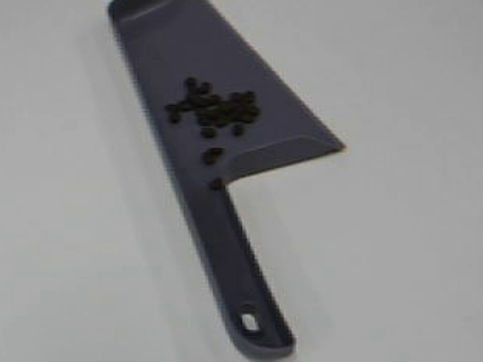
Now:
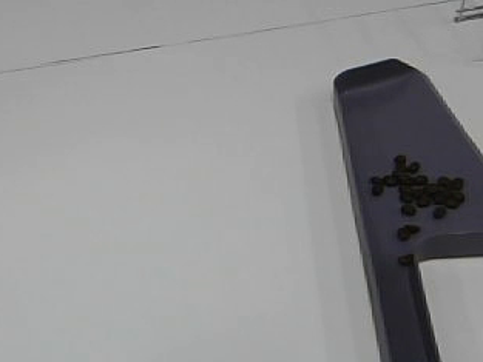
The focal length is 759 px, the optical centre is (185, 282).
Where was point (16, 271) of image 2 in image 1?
out of view
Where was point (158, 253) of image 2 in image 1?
out of view
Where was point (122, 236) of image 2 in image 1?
out of view
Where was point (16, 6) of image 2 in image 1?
out of view
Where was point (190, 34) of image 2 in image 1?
out of view
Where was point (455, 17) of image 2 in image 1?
out of view
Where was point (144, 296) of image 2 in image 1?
out of view
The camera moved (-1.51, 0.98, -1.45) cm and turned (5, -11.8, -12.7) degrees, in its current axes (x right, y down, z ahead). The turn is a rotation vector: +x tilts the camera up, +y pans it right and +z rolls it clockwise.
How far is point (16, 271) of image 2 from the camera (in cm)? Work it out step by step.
Same point in image 1: out of view, so can't triangulate
Depth by eye ≈ 51.0 cm
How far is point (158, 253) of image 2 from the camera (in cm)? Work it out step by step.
Same point in image 1: out of view, so can't triangulate
Depth by eye ≈ 51.0 cm
